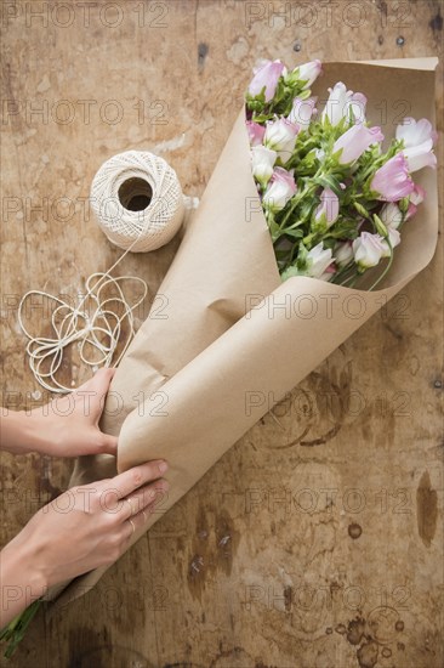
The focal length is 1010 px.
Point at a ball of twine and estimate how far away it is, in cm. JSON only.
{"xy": [137, 201], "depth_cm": 115.9}
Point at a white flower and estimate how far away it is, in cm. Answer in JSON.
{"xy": [417, 142], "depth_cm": 112.1}
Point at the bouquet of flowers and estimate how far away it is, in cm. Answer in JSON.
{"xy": [331, 175], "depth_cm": 106.1}
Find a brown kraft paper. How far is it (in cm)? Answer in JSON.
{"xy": [246, 311], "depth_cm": 110.1}
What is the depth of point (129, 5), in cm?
121.7
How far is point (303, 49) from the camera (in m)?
1.21
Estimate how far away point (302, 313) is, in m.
1.06
